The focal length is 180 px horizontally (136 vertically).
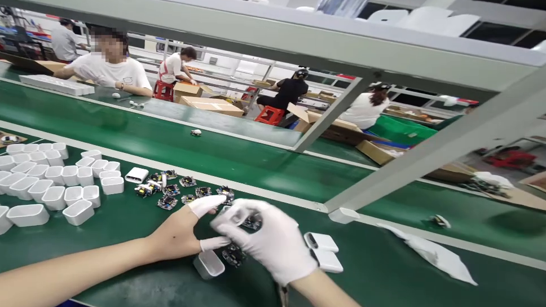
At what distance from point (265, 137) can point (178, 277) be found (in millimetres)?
857

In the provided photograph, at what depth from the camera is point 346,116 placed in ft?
12.304

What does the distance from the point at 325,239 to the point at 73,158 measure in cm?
67.8

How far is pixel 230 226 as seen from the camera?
0.780ft

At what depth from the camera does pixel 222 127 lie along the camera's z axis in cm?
90.5

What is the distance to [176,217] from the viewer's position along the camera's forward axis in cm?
23.8

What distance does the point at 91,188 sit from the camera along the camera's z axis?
23.9 cm

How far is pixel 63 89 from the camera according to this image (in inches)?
23.01

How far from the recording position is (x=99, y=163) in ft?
0.987

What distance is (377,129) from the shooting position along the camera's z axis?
4.376 m

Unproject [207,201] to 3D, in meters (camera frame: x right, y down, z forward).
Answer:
(-0.094, 0.099, 0.262)

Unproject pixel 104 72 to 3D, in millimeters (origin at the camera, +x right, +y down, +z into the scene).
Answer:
(-1014, -713, 866)

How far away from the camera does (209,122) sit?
90.1 cm

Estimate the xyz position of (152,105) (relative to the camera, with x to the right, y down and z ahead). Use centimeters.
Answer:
(-66.1, -38.8, 88.9)

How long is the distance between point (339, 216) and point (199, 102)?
150.1cm
